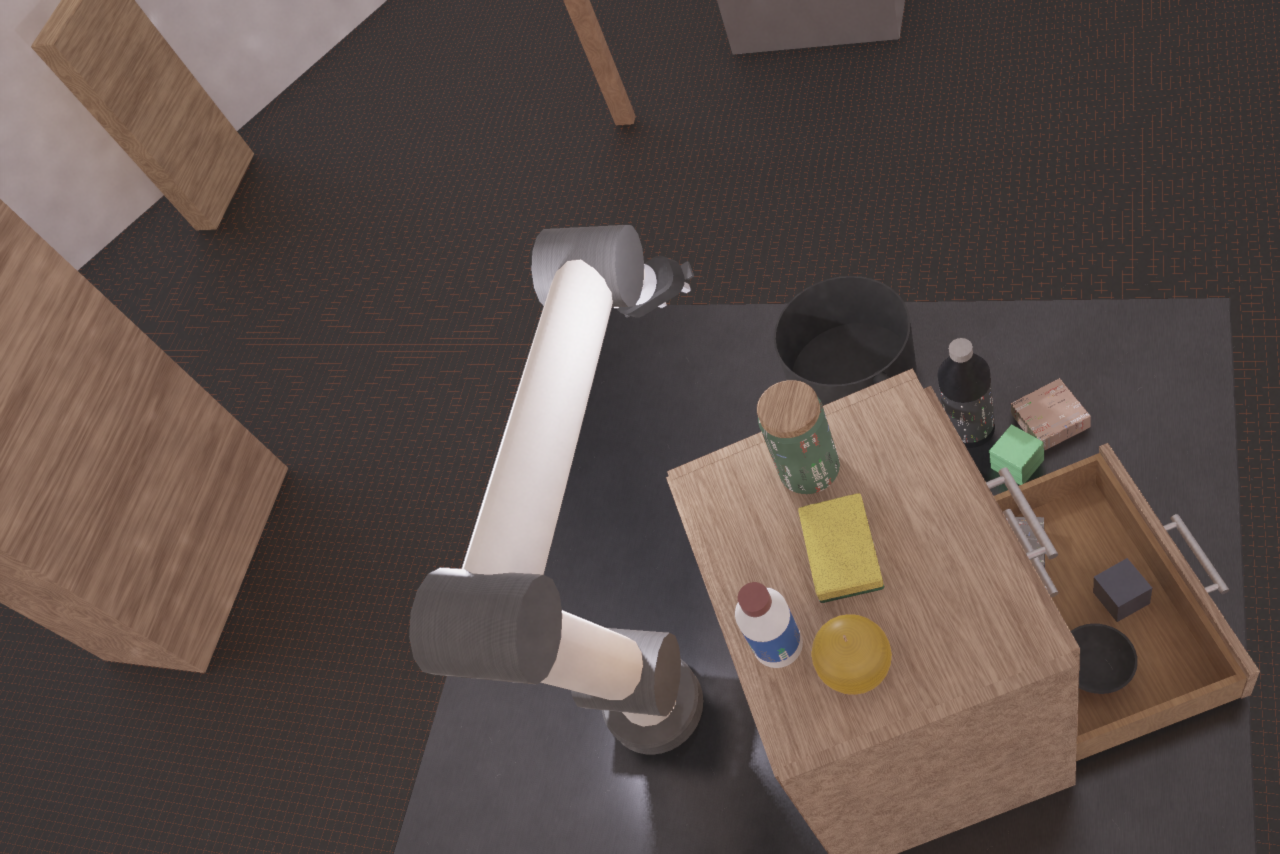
**Tell me the distance between the pot at x=844, y=336 and the sponge at x=840, y=548. In metres, please. Format: JSON**
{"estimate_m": 0.72}

**camera to the block at x=1017, y=454 distance pls
In metres, please. Format: JSON**
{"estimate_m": 1.59}

**The jar at x=798, y=437 to the block at x=1017, y=454, how far? In metres, please. Format: JSON**
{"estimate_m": 0.56}

**In three-dimensional space, how far apart are point x=621, y=737 and point x=975, y=455? In metres, please. Format: JSON**
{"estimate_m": 0.64}

